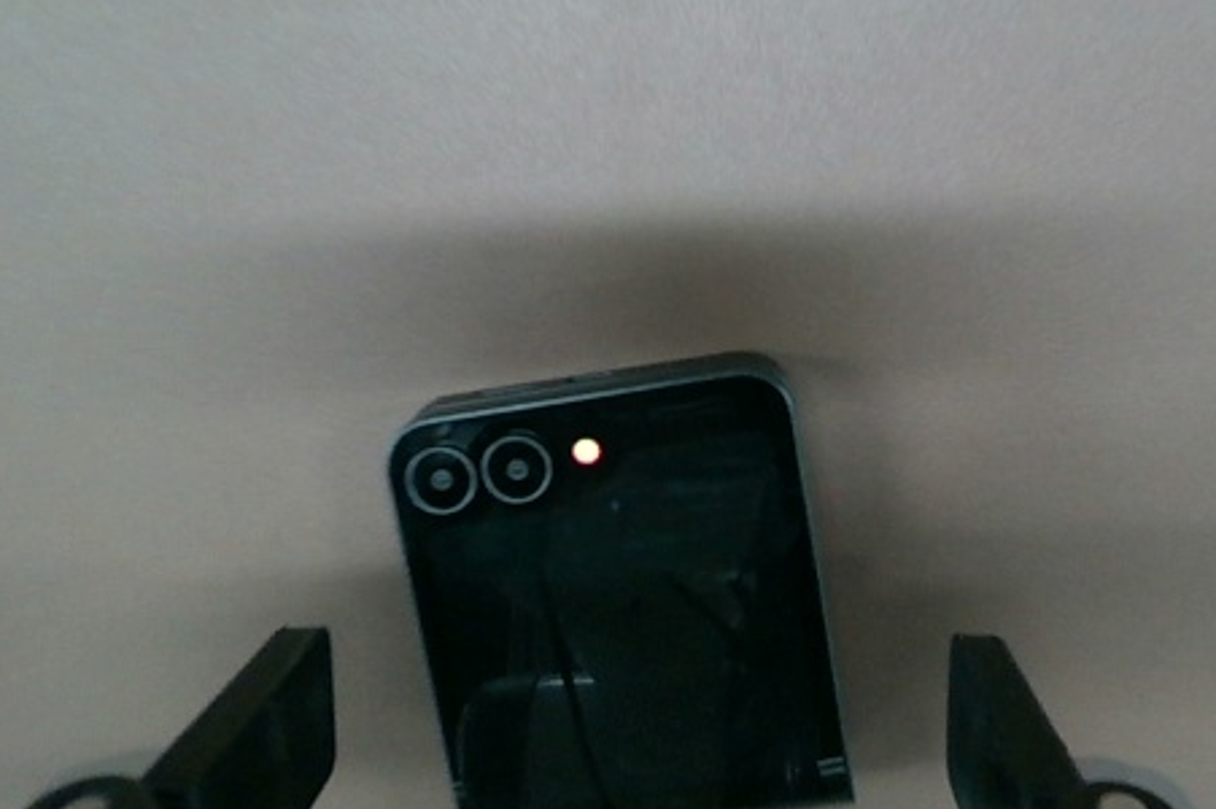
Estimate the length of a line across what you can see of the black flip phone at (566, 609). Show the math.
Real size ≈ 6.6 cm
Opposite edges: (421, 632), (816, 572)
Size in pixels = √((816 - 421)² + (632 - 572)²) = 400 px
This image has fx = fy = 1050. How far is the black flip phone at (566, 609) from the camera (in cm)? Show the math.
Distance from the camera = focal length · real size / size in pixels = 1050 · 6.6 / 400 = 17.3 cm
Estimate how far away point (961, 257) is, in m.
0.186
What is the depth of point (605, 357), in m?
0.189
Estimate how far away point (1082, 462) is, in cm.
19.1
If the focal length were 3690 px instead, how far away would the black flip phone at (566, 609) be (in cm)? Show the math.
Distance from the camera = focal length · real size / size in pixels = 3690 · 6.6 / 400 = 60.9 cm
